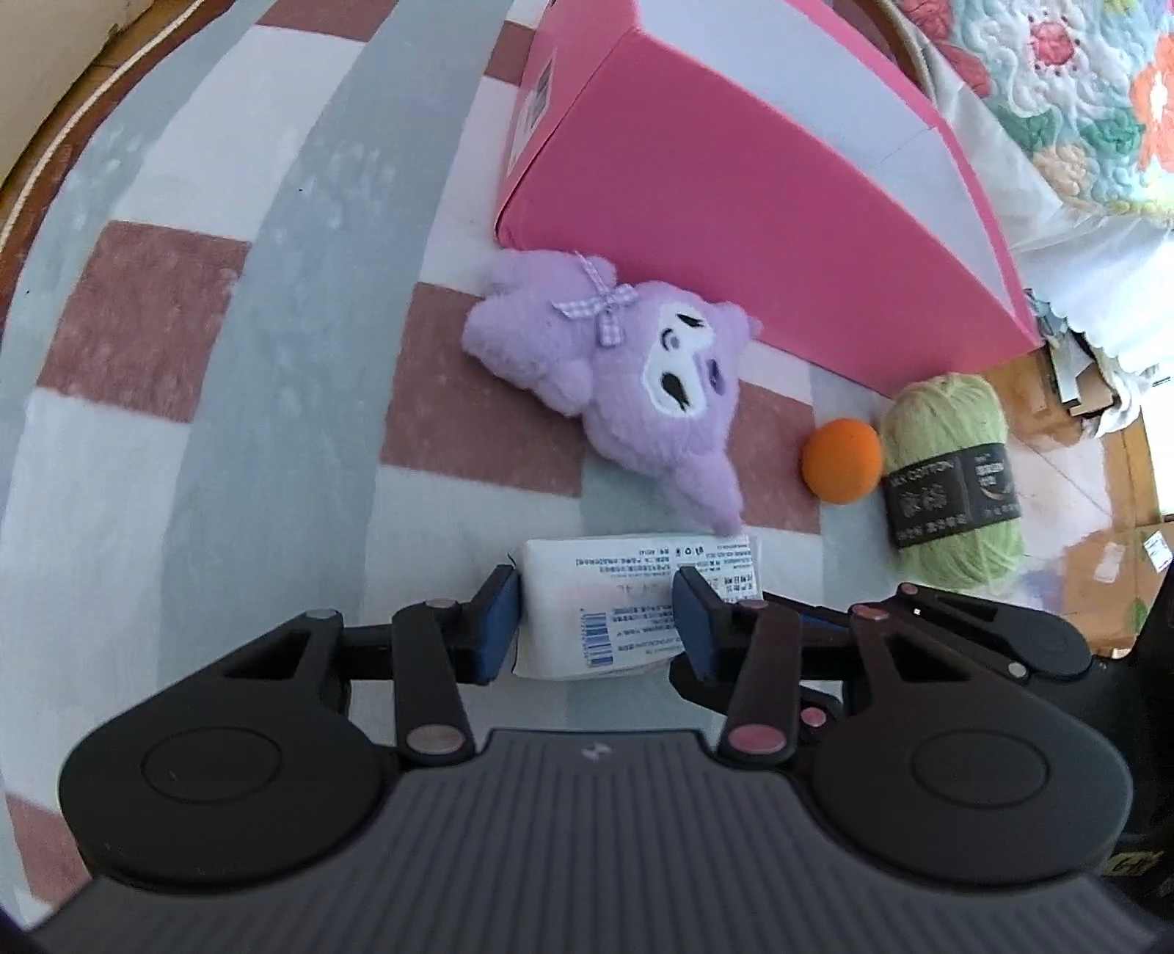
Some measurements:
Input: Which one is deeper in the image, the box or the tissue pack?
Output: box
Input: Of the yarn ball and the rug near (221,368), which lies nearer to the camera?
Output: rug
Input: What would the plush toy measure tip to tip? Answer in inches. Roughly is fine.
Output: 4
